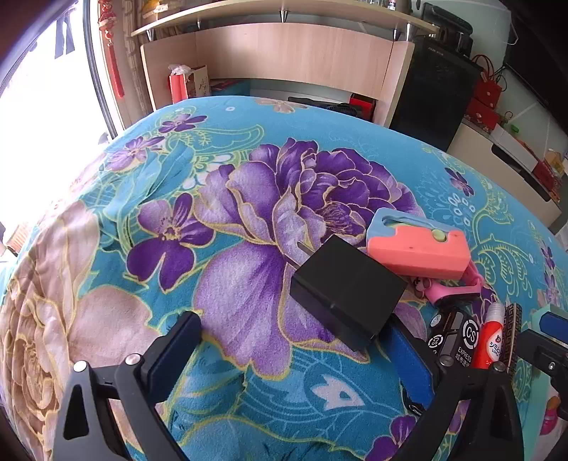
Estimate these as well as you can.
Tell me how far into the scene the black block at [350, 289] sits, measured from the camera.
Approx. 101 millimetres.
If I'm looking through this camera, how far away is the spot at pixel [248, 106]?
Approx. 255 millimetres.
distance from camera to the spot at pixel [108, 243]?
Approx. 122 millimetres.
